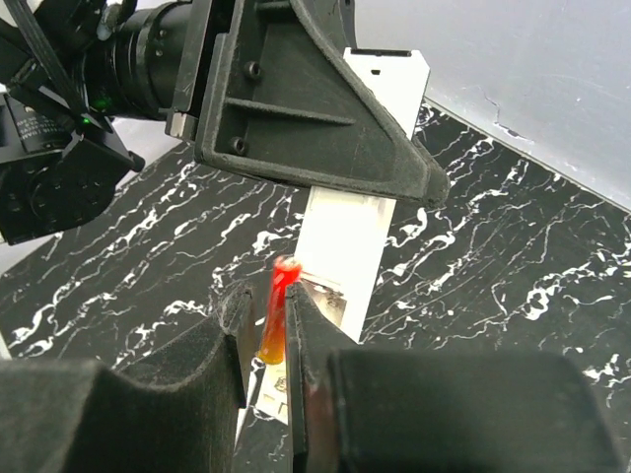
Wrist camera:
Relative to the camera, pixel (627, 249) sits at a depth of 53.0 cm.
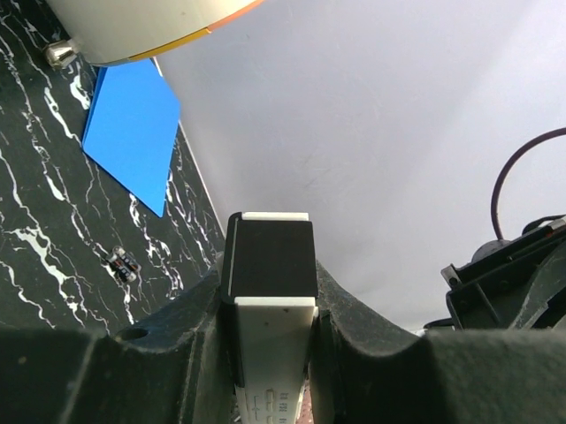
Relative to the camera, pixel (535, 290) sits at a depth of 23.2 cm.
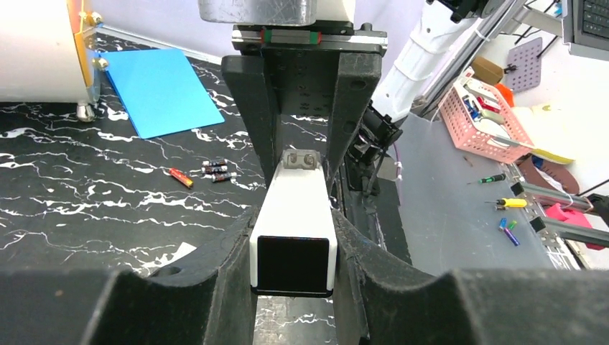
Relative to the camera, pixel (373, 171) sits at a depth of 65.2 cm.
